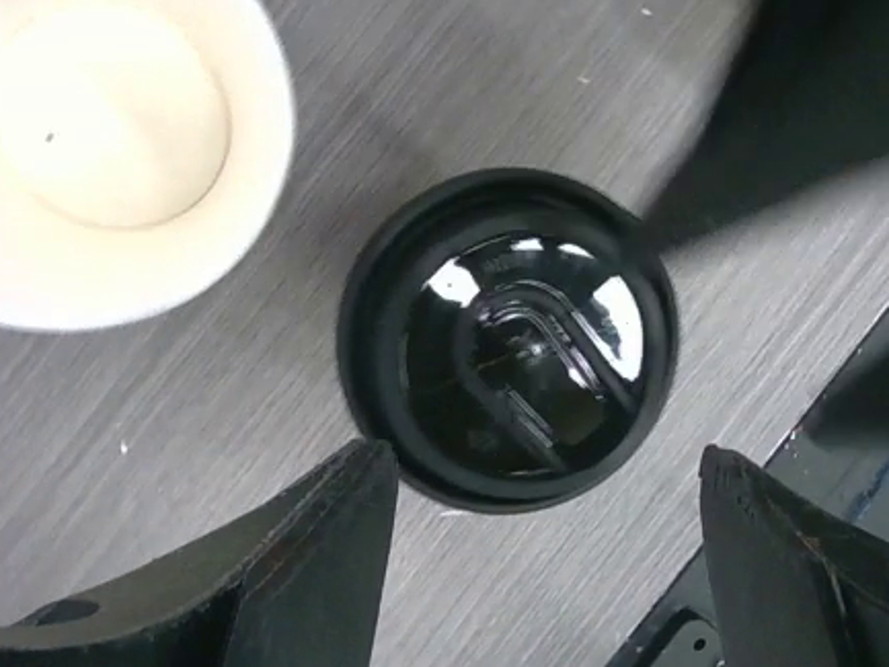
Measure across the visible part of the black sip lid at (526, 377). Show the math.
Actual size: about 8.2 cm
Edges: (432, 189), (582, 488)
Size in the image = sqrt((582 - 432)^2 + (488 - 189)^2) = 335 px
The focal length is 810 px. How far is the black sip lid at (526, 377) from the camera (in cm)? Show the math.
Depth = focal length * actual size / size in the image = 810 * 8.2 / 335 = 19.8 cm
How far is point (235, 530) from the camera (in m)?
0.099
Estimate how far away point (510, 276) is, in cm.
18.8
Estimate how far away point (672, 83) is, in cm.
30.5
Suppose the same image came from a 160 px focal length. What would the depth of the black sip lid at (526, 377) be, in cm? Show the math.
Depth = focal length * actual size / size in the image = 160 * 8.2 / 335 = 3.9 cm
